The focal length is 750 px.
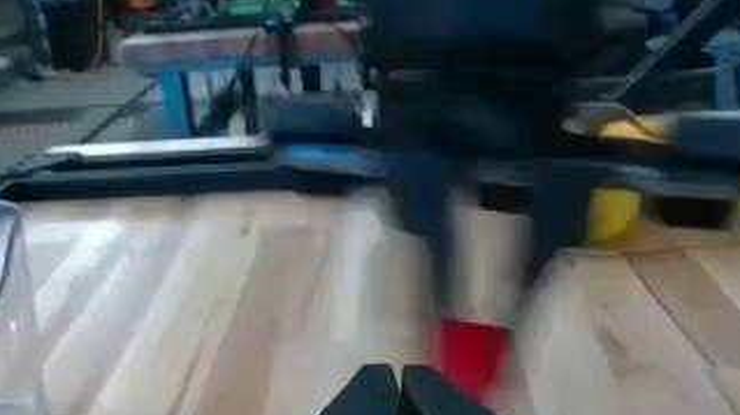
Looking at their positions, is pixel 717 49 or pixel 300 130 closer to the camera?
pixel 300 130

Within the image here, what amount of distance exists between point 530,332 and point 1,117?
4.46 meters

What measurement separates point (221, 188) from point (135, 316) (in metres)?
0.23

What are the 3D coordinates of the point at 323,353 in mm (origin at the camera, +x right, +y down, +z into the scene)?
(-26, 81, 408)

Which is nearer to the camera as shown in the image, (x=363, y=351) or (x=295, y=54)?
(x=363, y=351)

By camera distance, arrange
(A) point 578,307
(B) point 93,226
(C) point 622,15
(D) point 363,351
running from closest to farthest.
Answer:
1. (C) point 622,15
2. (D) point 363,351
3. (A) point 578,307
4. (B) point 93,226

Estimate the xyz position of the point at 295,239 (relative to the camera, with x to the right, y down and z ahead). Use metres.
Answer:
(-0.056, 0.025, 0.559)

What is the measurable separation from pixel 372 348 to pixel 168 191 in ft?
1.08

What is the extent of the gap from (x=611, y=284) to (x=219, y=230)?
290 mm

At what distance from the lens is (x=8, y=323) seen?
320 millimetres

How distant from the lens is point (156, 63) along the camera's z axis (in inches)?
66.64

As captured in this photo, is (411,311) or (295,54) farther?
(295,54)

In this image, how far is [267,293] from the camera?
479mm

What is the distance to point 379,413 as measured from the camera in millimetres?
85

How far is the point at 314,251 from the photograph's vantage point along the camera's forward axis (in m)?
0.53

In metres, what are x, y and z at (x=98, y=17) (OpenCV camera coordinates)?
(-1.785, -1.240, 4.955)

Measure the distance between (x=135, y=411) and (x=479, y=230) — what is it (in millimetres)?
205

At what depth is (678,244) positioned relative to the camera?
20.36 inches

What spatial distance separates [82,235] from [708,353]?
1.478 ft

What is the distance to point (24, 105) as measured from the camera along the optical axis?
4450 millimetres

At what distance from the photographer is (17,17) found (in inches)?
187.46

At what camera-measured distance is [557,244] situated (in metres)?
0.27

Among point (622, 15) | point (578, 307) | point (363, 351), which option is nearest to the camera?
point (622, 15)
